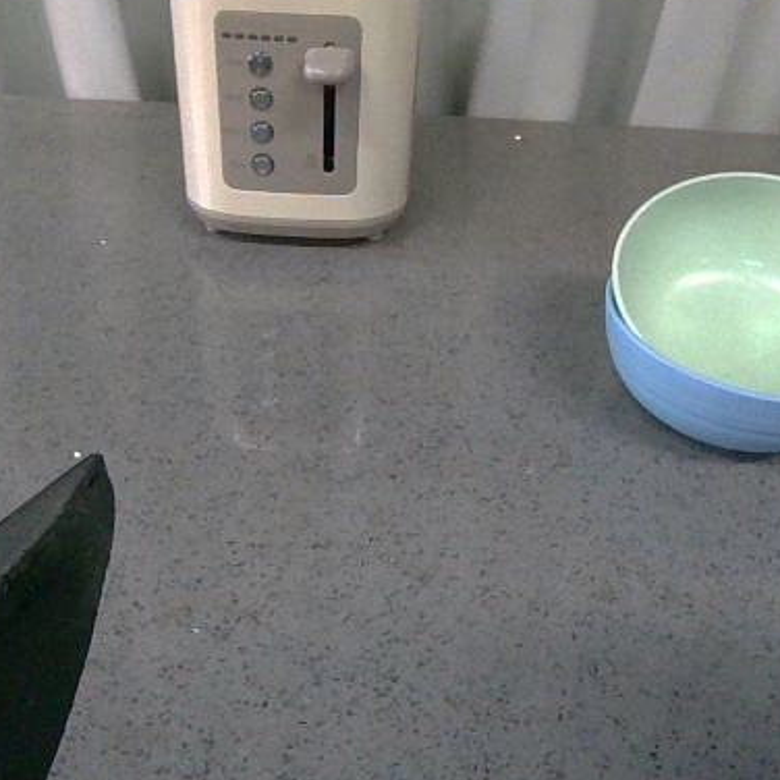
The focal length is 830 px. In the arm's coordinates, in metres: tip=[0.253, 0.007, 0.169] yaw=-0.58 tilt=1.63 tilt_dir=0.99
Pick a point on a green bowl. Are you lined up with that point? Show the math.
Green bowl: pixel (754, 279)
Where the gripper would land if lowered vertically: below the image
Offset right in the image ≈ 0.199 m
Offset up in the image ≈ 0.323 m
Image right, in the arm's axes = (cos(yaw), sin(yaw)) = (cos(-0.58), sin(-0.58)) = (0.836, -0.548)
Image up, in the arm's axes = (-sin(yaw), cos(yaw)) = (0.548, 0.836)
Move = offset right × image right + offset up × image up = 0.199 × (0.836, -0.548) + 0.323 × (0.548, 0.836) = (0.343, 0.161) m
Goal = tip + move = (0.253, 0.007) + (0.343, 0.161) = (0.596, 0.168) m
Distance to move = √(0.343² + 0.161²) = 0.379 m
Lined up (within 0.02 m)? 0.379 ≥ 0.02, so no
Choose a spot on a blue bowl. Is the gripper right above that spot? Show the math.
Blue bowl: pixel (716, 413)
Where the gripper would land if lowered vertically: below the image
Offset right in the image ≈ 0.142 m
Offset up in the image ≈ 0.215 m
Image right, in the arm's axes = (cos(yaw), sin(yaw)) = (cos(-0.58), sin(-0.58)) = (0.836, -0.548)
Image up, in the arm's axes = (-sin(yaw), cos(yaw)) = (0.548, 0.836)
Move = offset right × image right + offset up × image up = 0.142 × (0.836, -0.548) + 0.215 × (0.548, 0.836) = (0.237, 0.102) m
Goal = tip + move = (0.253, 0.007) + (0.237, 0.102) = (0.490, 0.109) m
Distance to move = √(0.237² + 0.102²) = 0.258 m
Lined up (within 0.02 m)? 0.258 ≥ 0.02, so no
